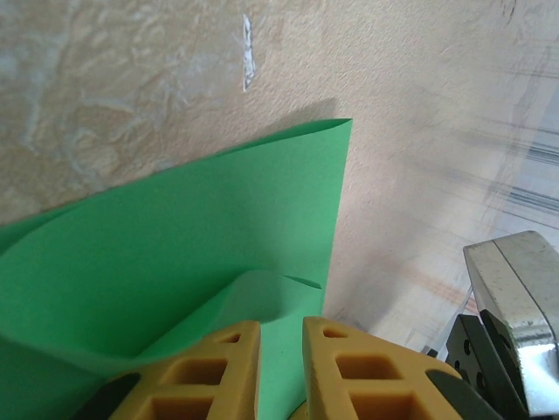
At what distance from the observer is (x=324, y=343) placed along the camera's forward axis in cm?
7.5

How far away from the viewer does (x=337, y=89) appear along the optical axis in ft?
0.281

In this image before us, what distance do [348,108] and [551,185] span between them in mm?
582

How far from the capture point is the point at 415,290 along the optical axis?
0.248 meters

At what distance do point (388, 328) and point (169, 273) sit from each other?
0.201m

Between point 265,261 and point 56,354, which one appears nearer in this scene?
point 56,354

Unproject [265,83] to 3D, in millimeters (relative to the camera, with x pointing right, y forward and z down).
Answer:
(-2, 67, -25)

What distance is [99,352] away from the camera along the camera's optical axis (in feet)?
0.199

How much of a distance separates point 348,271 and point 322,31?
9.1 centimetres

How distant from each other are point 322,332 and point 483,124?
7.93 inches

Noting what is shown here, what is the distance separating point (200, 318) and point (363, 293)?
4.15 inches

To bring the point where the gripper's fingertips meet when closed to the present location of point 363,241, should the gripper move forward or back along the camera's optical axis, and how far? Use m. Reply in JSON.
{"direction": "forward", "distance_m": 0.043}

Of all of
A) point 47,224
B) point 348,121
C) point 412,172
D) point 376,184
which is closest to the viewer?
point 47,224

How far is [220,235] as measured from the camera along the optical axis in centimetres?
7.2

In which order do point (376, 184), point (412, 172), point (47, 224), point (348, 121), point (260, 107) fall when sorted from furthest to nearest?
point (412, 172), point (376, 184), point (348, 121), point (260, 107), point (47, 224)

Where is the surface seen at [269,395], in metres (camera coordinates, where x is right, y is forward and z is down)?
(-0.002, 0.115, 0.064)

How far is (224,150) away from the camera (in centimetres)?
6.6

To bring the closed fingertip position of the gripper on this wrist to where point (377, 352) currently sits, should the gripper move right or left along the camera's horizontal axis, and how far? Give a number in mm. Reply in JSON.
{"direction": "right", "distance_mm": 21}

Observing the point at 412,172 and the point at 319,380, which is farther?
the point at 412,172

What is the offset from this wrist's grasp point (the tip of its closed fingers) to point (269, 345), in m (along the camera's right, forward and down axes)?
(-0.003, 0.009, 0.007)

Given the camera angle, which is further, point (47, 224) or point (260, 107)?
point (260, 107)

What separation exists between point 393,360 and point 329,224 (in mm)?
46

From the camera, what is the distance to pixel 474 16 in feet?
0.447

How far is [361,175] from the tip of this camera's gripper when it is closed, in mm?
56

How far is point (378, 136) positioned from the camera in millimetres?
112

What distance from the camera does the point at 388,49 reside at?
9.7 cm

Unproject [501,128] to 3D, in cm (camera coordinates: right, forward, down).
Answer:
(18.0, 26.8, -6.3)
